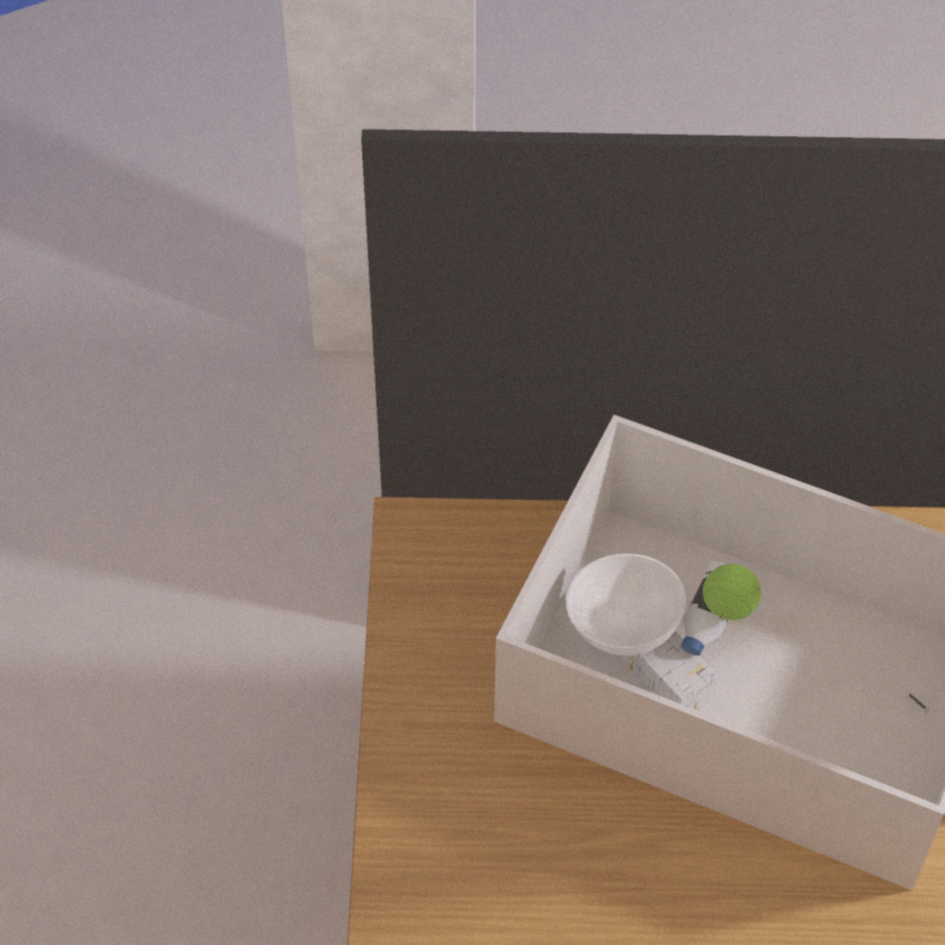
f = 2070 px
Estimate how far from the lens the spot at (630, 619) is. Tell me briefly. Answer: 9.4 ft.
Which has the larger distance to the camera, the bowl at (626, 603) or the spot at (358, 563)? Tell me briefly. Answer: The spot at (358, 563), I'd say.
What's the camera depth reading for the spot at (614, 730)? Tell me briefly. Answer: The camera is 8.9 ft from the spot at (614, 730).
